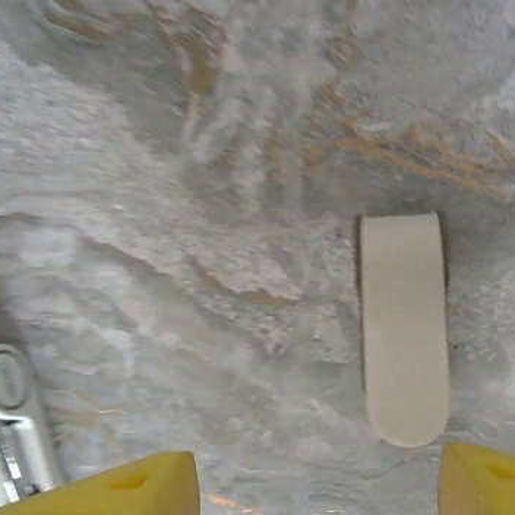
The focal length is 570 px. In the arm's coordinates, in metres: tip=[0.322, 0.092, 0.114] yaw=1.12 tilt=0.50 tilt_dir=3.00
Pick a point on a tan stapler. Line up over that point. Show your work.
Tan stapler: at (404, 326)
Where the gripper would land: (353, 400)
Gap right in the image: about 0.014 m
Gap up in the image: about 0.019 m
Image right, in the arm's axes = (cos(yaw), sin(yaw)) = (cos(1.12), sin(1.12)) = (0.436, 0.900)
Image up, in the arm's axes = (-sin(yaw), cos(yaw)) = (-0.900, 0.436)
Move = gap right * image right + gap up * image up = 0.014 * (0.436, 0.900) + 0.019 * (-0.900, 0.436) = (-0.011, 0.021) m
Target = tip + move = (0.322, 0.092) + (-0.011, 0.021) = (0.311, 0.113) m
Length of the move = sqrt((-0.011)^2 + 0.021^2) = 0.024 m
Already lined up (within 0.02 m)? 0.024 >= 0.02, so no
